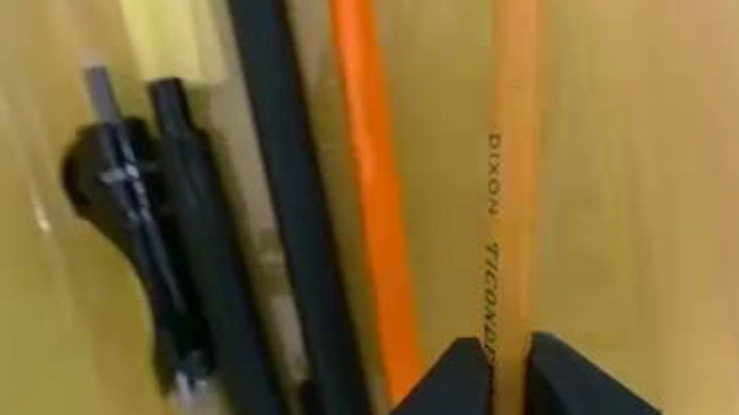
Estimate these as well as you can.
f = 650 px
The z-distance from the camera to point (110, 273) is 12.0 centimeters.
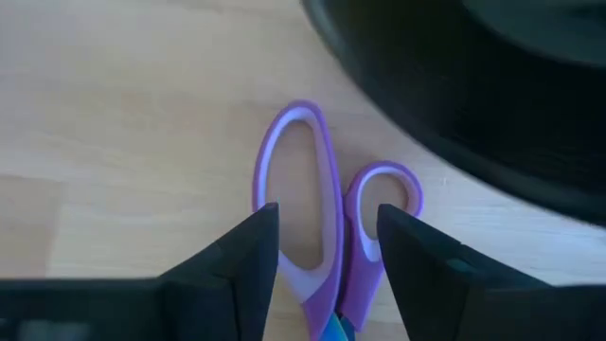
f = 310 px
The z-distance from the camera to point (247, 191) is 14.4 centimeters.
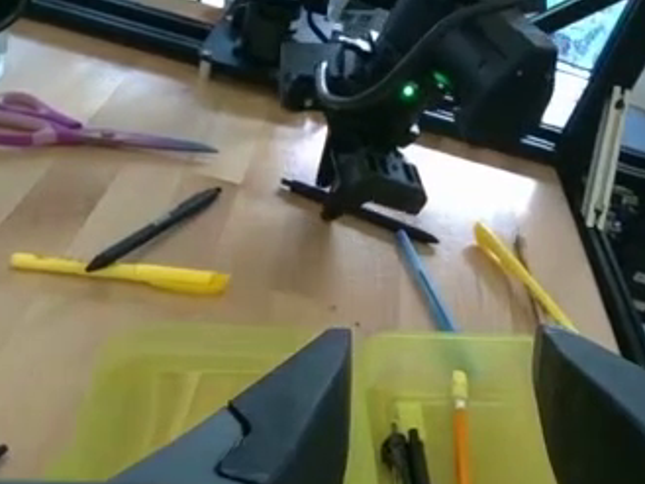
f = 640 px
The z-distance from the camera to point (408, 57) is 41.7 centimeters.
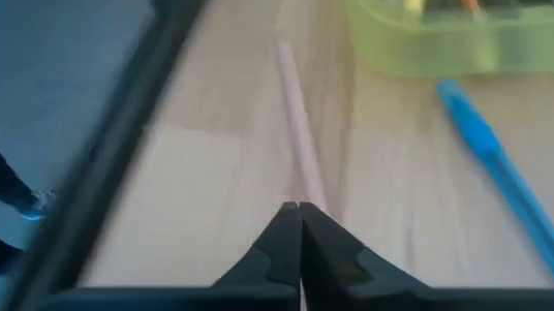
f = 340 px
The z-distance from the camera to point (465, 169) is 13.9 centimeters.
